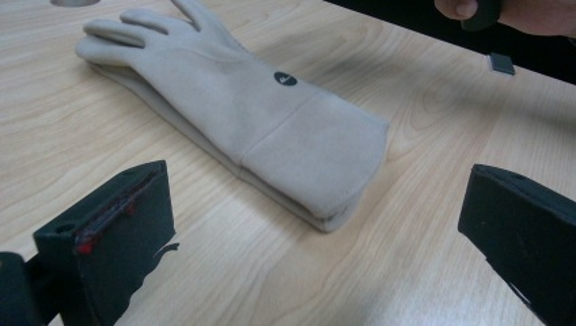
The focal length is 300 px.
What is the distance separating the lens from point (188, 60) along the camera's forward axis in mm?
203

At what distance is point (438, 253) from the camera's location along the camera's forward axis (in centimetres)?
14.6

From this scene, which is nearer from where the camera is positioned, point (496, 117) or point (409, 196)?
point (409, 196)

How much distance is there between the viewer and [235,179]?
0.554ft

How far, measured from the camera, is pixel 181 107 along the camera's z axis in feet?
0.607

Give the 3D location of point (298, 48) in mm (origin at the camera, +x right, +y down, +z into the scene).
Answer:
(10, -116, 297)

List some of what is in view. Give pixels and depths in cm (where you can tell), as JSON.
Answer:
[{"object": "glove", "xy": [231, 116], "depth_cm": 18.0}, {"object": "small round logo", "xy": [285, 79]}]

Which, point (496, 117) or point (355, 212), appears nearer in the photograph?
point (355, 212)

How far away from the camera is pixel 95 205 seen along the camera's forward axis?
64 millimetres

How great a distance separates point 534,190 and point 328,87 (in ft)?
0.630

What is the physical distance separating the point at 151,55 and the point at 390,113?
0.592 feet

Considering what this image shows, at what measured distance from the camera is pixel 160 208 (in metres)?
0.083

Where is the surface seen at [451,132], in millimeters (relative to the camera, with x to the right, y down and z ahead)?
(122, -23, 219)

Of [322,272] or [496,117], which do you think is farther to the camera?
[496,117]

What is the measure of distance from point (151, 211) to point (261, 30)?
289 millimetres

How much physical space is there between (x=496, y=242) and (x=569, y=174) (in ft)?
0.587

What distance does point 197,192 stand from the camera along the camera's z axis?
0.525 ft

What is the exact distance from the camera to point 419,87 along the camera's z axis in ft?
0.859
